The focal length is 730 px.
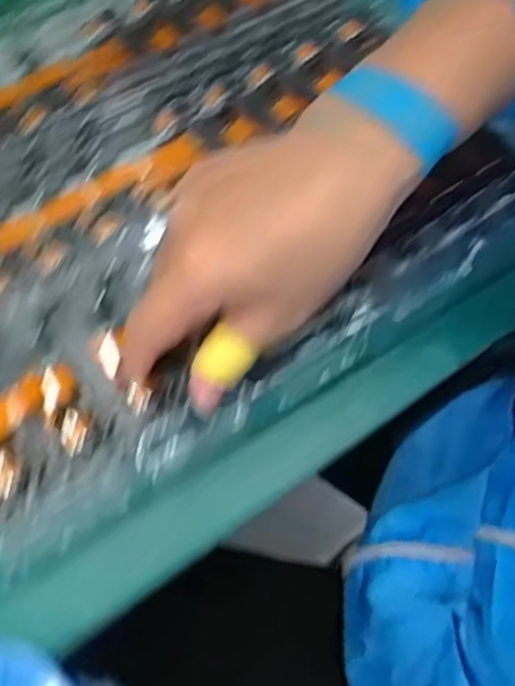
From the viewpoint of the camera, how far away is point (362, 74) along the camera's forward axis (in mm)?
286

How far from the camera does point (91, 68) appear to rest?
422 millimetres

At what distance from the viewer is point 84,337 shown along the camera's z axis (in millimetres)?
341

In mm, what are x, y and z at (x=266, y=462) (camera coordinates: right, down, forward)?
(3, 59, 388)

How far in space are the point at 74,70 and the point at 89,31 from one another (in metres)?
0.031

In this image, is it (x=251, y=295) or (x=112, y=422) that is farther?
(x=112, y=422)

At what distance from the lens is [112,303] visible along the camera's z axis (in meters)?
0.352

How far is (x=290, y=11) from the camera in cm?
42.1

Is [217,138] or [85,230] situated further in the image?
[217,138]

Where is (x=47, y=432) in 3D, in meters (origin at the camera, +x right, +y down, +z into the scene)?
(-0.092, 0.039, 0.323)

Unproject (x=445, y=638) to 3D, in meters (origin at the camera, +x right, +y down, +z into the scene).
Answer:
(0.101, 0.159, 0.442)

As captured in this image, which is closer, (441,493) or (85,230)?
(85,230)

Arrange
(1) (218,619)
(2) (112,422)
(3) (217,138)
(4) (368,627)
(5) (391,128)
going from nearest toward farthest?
(5) (391,128) → (2) (112,422) → (3) (217,138) → (4) (368,627) → (1) (218,619)

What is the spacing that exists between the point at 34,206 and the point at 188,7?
0.547 feet

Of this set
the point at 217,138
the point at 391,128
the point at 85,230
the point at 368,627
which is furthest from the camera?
the point at 368,627

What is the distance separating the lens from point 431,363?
0.416 meters

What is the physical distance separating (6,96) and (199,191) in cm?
18.7

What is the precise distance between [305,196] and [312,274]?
0.100 ft

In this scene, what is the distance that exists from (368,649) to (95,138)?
34.3 centimetres

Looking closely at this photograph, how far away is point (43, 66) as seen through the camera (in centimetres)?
41.8

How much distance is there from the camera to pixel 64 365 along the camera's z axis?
0.331 metres

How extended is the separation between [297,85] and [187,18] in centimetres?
8.2

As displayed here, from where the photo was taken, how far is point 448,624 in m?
0.444
